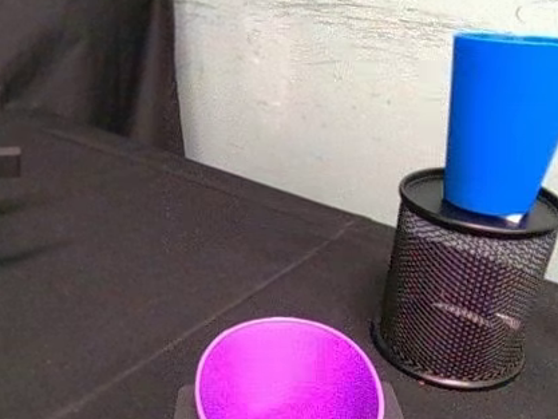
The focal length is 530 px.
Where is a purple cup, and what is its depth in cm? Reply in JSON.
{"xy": [288, 391], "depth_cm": 17.1}
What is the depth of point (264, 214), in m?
0.48
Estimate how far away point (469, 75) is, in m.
0.24
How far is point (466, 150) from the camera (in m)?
0.25
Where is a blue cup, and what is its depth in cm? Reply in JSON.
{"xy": [517, 83], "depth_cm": 22.7}
